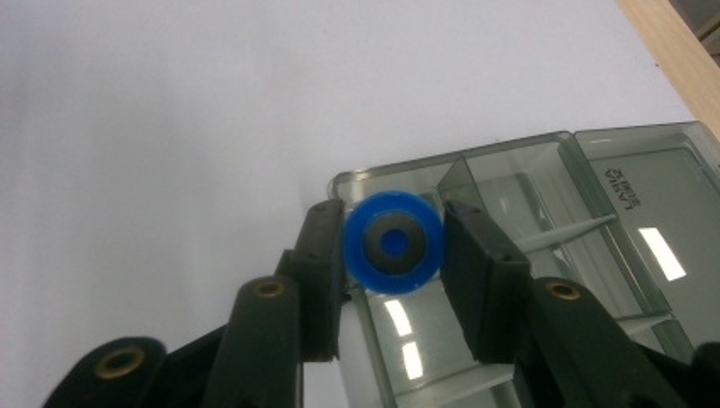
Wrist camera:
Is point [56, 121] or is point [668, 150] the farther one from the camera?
Point [668, 150].
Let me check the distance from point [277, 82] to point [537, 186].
17.1 centimeters.
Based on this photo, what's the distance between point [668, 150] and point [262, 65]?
27.2 centimeters.
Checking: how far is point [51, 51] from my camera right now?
21.4 centimeters.
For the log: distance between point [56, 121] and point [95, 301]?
10.4 centimeters.
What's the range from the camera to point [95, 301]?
16.7 centimeters.
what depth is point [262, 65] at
23.2 centimeters.
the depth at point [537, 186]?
22.2 centimeters.
